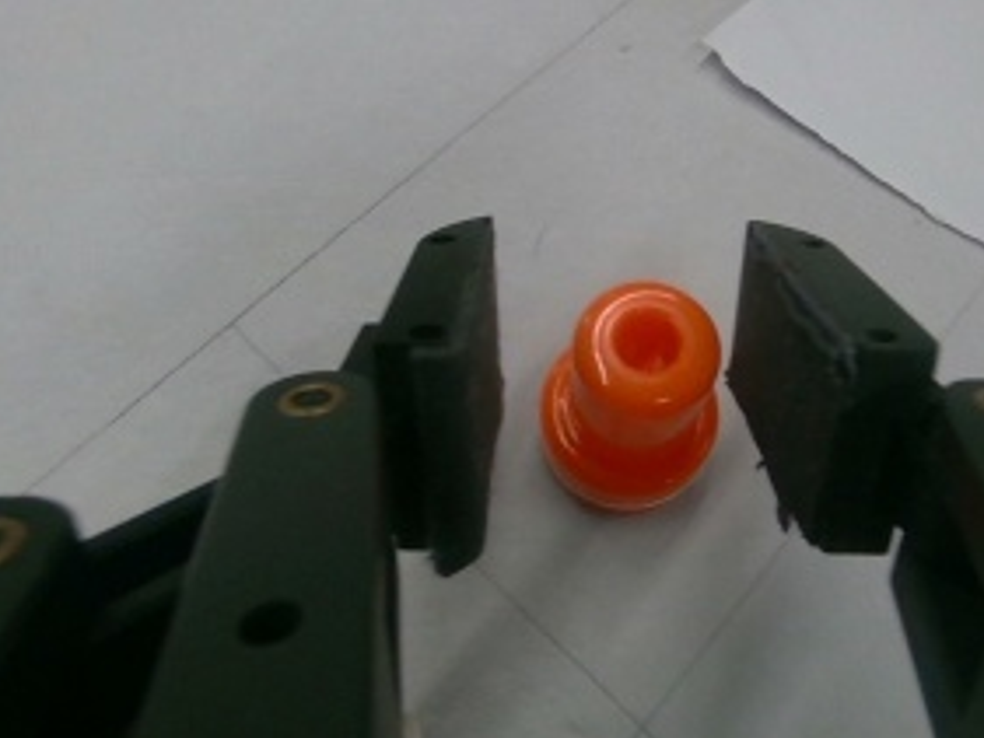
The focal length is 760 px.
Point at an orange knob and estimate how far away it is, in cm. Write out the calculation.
Location: (625, 389)
Edges: (544, 396), (712, 396)
Apparent span = 712 - 544 = 168 px
True span ≈ 2.2 cm
Distance = focal length * true span / apparent span = 760 * 2.2 / 168 = 10.0 cm
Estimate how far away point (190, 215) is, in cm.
13.2
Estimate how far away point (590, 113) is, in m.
0.144
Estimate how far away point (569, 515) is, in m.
0.113
